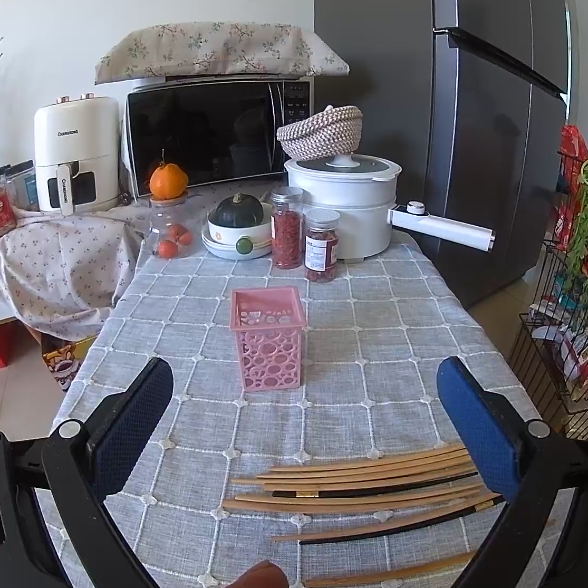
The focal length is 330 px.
(1) Not the pixel distance, the real one: how far is the wooden chopstick near (320, 506) from the fridge near (452, 39)? Reply in plain English.
Solution: I get 826 mm.
(2) Find the true width of the pink basket near (276, 358). Reply in plain English.
Solution: My estimate is 68 mm.
(3) How far off is the pink basket near (276, 358) from whoever took this picture? Reply in plain English.
Solution: I'd say 347 mm.
(4) how long is the thing, the pink basket near (276, 358)
Reply in plain English.
Solution: It's about 120 mm long.
(5) Please tell me whether the fridge near (452, 39) or the wooden chopstick near (320, 506) is farther from the camera. Reply in plain English.
Solution: I think the fridge.
